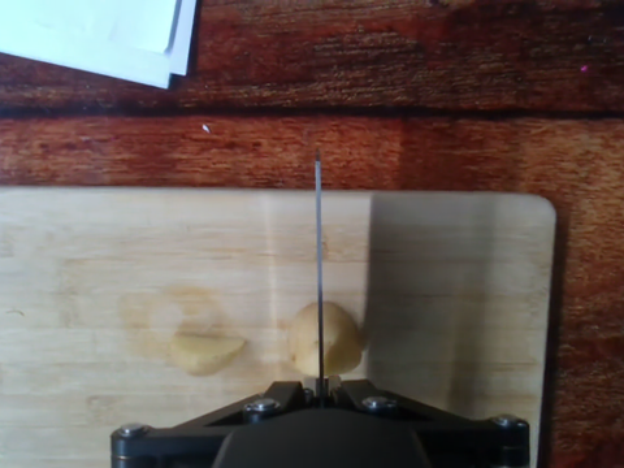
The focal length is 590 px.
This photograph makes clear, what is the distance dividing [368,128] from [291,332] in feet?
0.41

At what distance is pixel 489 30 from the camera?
0.32 metres

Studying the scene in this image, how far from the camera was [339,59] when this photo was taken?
32.7 centimetres

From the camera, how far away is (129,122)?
1.095ft

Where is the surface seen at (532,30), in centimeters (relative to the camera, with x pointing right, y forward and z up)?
(12.3, 32.4, 11.3)

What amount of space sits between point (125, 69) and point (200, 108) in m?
0.04

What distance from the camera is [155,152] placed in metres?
0.34

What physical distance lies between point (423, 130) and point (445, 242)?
6.5 centimetres

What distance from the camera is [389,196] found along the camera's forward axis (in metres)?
0.32

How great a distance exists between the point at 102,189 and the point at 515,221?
228 millimetres

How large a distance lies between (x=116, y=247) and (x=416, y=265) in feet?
0.55

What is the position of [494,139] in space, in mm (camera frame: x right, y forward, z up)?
(105, 334, 54)

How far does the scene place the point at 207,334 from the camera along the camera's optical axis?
0.33 metres

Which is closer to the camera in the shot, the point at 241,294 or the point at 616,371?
the point at 241,294

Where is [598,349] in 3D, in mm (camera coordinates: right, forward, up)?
(175, 354, -70)

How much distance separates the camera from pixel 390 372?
0.34 meters

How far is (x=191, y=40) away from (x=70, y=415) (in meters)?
0.22

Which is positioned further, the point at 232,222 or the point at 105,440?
the point at 105,440

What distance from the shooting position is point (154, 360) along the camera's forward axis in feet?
1.11

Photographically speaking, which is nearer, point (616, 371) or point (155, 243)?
point (155, 243)

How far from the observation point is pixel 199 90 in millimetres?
331
